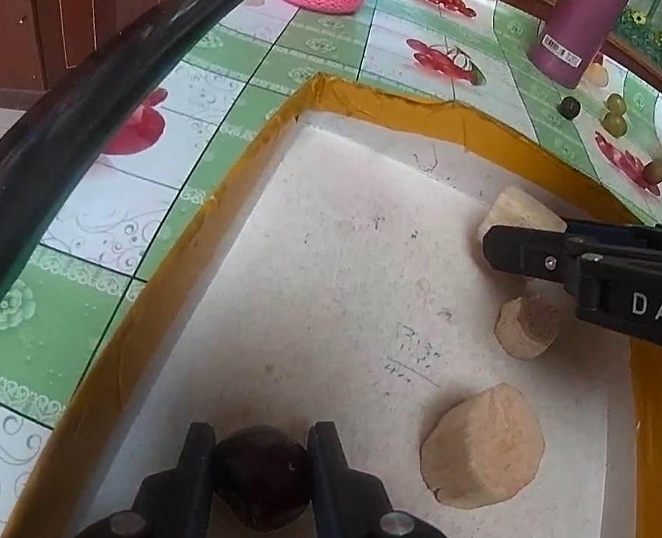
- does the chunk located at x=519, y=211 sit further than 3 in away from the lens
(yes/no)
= Yes.
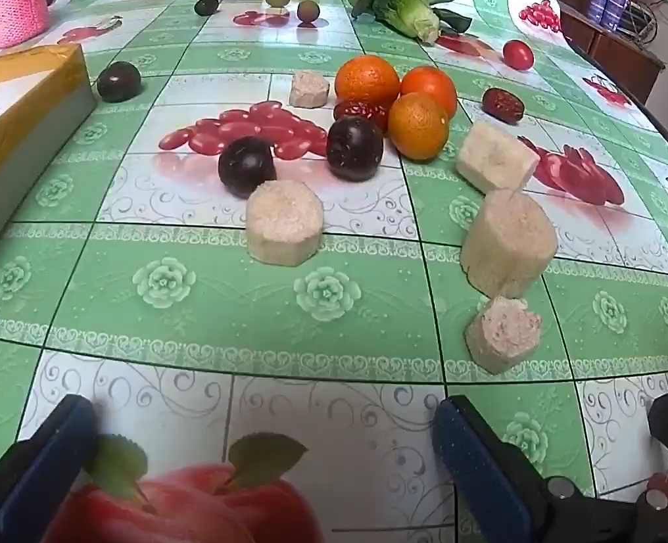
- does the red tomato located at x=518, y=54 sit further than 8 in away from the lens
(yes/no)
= Yes.
